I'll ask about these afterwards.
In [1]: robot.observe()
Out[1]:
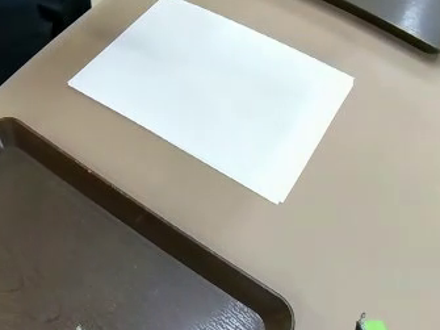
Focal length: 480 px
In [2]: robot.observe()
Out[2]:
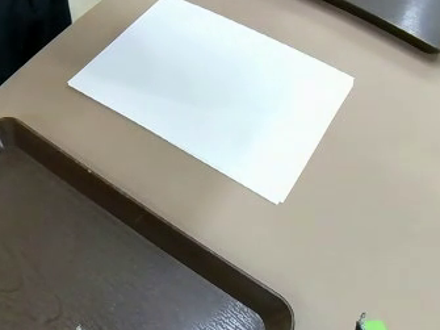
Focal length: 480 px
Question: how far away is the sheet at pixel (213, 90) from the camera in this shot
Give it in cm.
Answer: Approx. 57.2 centimetres

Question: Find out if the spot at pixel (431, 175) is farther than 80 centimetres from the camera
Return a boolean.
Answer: False

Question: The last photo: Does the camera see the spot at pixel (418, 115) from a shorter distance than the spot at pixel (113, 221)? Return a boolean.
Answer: False

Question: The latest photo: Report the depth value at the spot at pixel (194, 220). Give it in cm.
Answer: Approx. 47.9 centimetres

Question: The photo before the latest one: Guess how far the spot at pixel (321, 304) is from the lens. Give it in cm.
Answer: Approx. 44.1 centimetres

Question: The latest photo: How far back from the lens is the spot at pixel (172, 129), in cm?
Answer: Approx. 53.6 centimetres

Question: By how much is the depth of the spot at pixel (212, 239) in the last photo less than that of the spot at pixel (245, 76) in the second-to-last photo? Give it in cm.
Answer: 11.9 centimetres

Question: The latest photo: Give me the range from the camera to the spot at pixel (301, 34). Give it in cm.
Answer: Approx. 63.9 centimetres

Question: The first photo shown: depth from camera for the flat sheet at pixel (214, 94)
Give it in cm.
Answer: Approx. 56.9 centimetres

